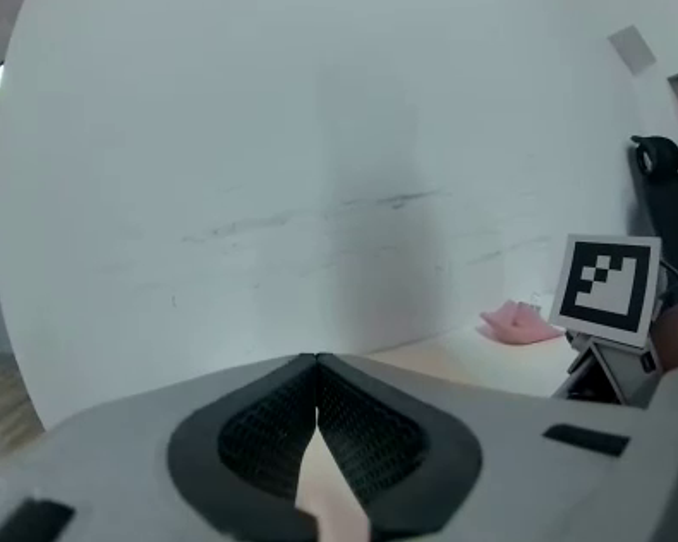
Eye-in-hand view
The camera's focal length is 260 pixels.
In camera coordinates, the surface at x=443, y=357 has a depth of 47.2 cm.
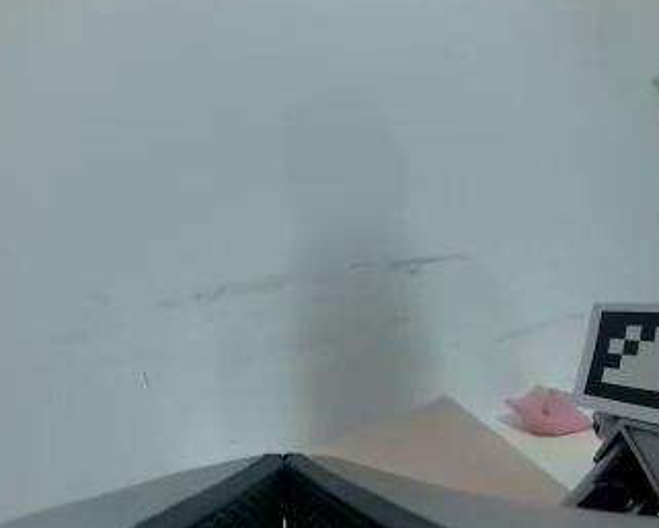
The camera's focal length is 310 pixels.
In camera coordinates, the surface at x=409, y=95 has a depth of 57.1 cm.
